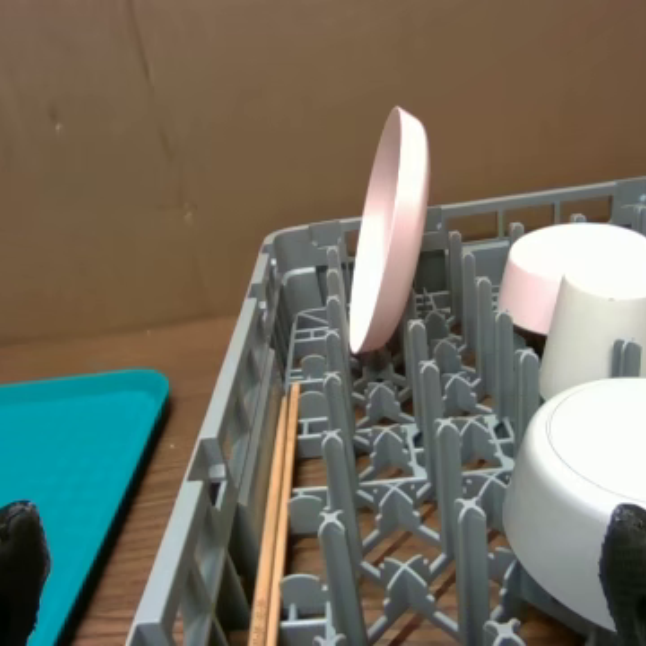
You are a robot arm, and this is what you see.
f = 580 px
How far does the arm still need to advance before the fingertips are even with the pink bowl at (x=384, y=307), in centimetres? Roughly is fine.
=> 27 centimetres.
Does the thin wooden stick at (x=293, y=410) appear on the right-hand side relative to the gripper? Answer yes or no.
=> No.
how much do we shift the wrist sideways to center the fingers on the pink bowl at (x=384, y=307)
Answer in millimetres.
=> Right: 39 millimetres.
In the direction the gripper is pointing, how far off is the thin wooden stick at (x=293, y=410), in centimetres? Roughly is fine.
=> 28 centimetres.
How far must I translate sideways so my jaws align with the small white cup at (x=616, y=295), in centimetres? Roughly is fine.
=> Right: 15 centimetres.
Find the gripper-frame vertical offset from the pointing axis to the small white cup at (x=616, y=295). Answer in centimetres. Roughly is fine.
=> Down: 4 centimetres.
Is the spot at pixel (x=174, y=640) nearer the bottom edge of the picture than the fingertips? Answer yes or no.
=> Yes.
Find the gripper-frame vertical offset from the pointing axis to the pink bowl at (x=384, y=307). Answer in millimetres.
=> Down: 76 millimetres.
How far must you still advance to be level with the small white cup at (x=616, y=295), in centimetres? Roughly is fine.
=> 21 centimetres.
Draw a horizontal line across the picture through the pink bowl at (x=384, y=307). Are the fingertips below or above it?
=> Below.
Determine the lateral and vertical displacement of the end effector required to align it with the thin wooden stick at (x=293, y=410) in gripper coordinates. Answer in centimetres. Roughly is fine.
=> Left: 2 centimetres, then down: 16 centimetres.
